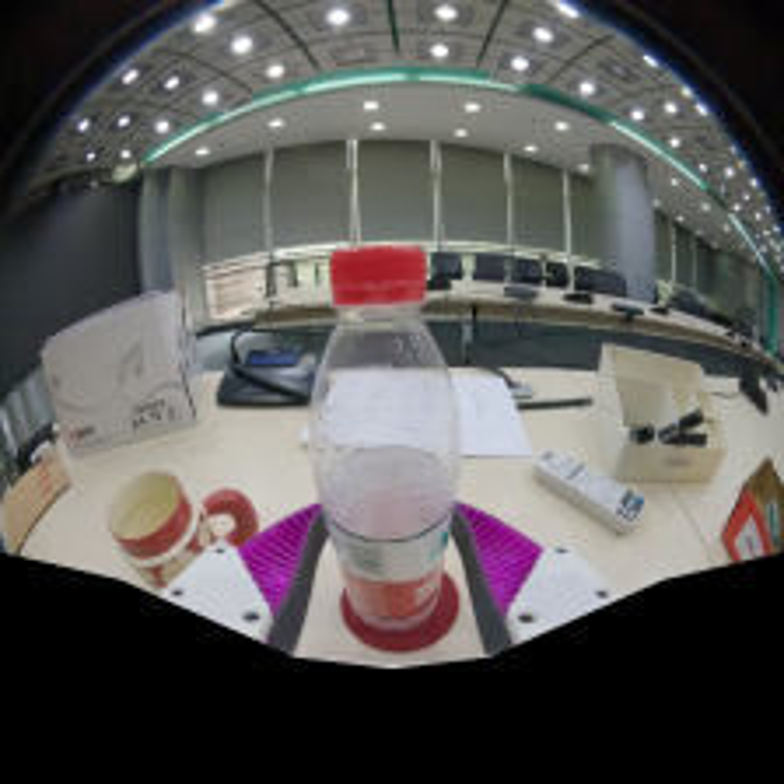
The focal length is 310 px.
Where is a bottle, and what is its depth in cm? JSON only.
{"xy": [386, 425], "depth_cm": 9.9}
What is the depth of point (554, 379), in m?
0.554
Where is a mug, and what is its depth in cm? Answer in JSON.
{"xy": [152, 519], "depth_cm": 14.0}
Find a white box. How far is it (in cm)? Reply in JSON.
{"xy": [631, 386], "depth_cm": 31.6}
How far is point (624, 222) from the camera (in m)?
2.651
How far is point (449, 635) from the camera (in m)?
0.161
